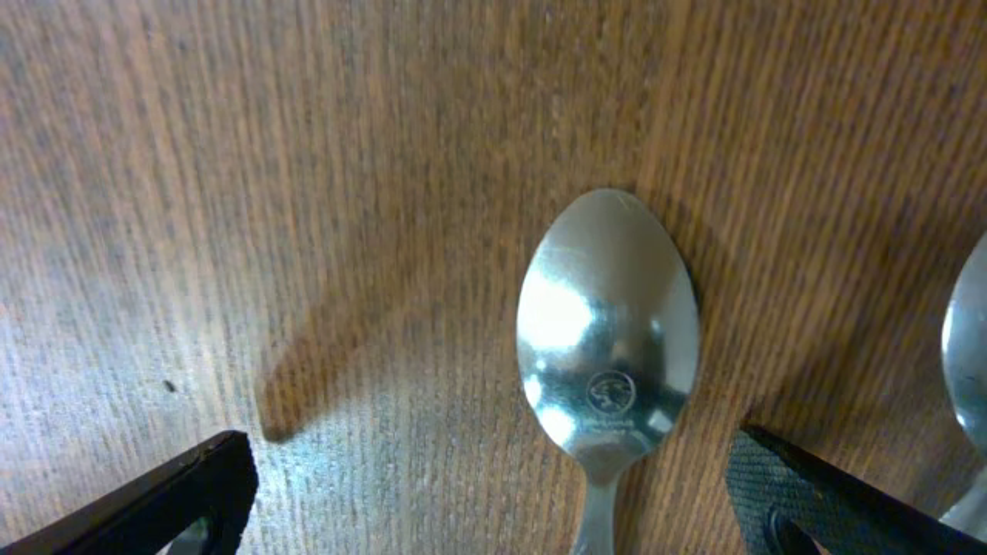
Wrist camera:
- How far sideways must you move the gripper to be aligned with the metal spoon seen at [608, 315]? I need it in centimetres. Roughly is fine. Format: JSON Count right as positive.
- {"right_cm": 2}
